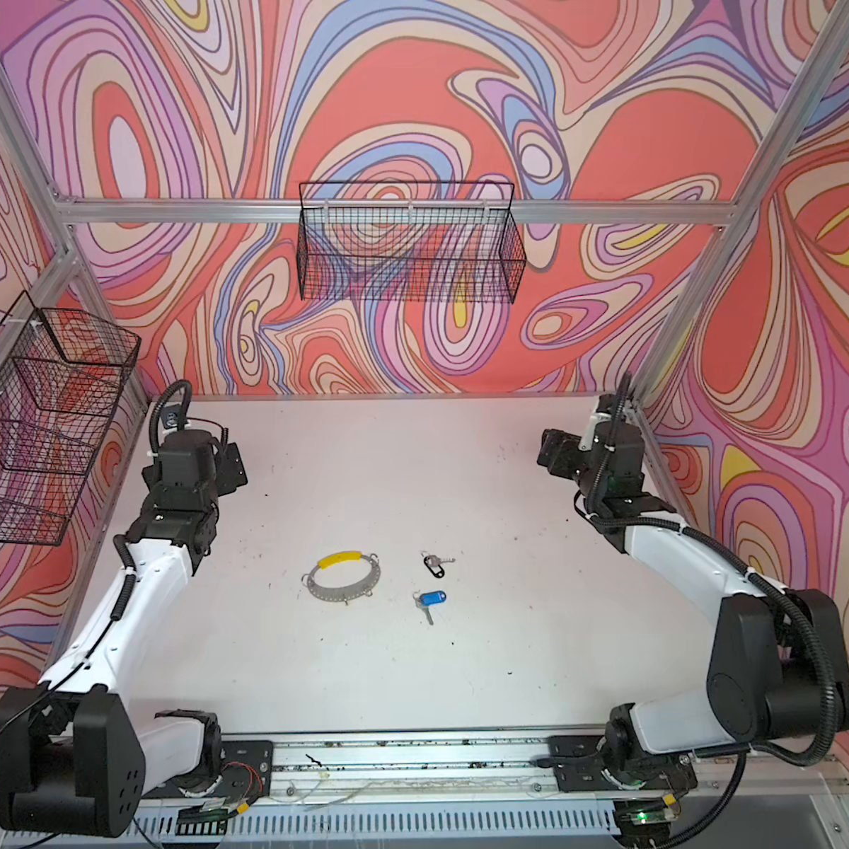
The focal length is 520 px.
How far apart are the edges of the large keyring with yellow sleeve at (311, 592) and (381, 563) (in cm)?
13.6
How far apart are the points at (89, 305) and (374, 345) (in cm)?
59.6
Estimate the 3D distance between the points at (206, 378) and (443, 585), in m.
0.735
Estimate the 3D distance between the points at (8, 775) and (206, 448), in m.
0.358
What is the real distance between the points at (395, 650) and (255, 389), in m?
0.701
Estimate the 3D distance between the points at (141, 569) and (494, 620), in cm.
60.1
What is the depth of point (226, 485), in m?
0.768
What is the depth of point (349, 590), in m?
0.923
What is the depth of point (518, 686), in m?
0.820
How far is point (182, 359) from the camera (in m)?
1.193
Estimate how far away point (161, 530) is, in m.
0.572
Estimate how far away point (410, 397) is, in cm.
129.0
